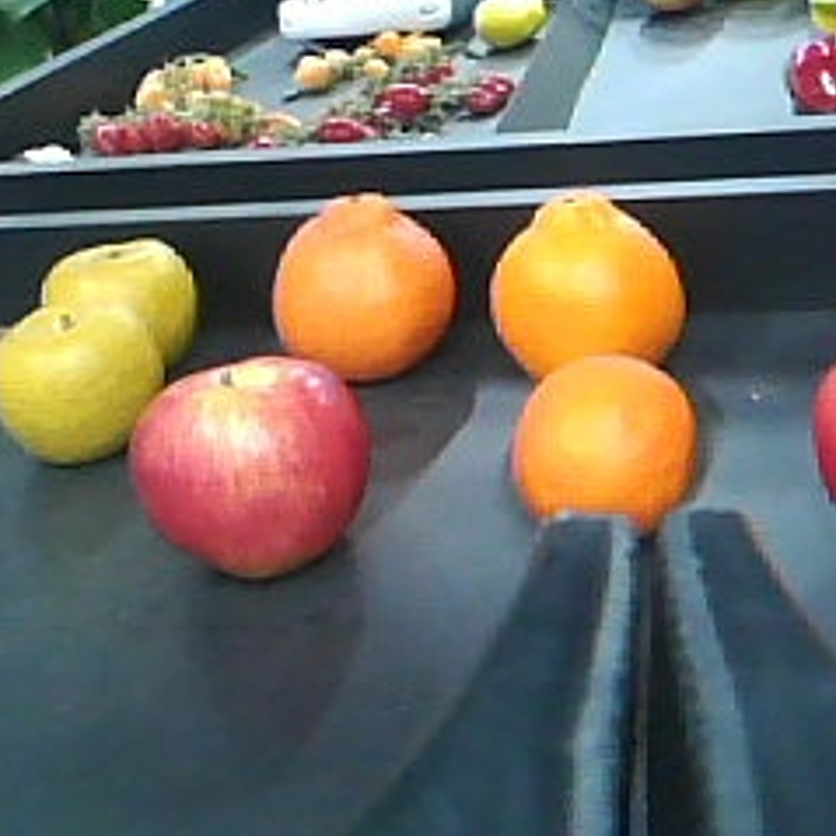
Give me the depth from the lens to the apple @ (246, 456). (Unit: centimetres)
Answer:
Maybe 69.5 centimetres.
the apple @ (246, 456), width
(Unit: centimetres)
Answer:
I'd say 9.6 centimetres.
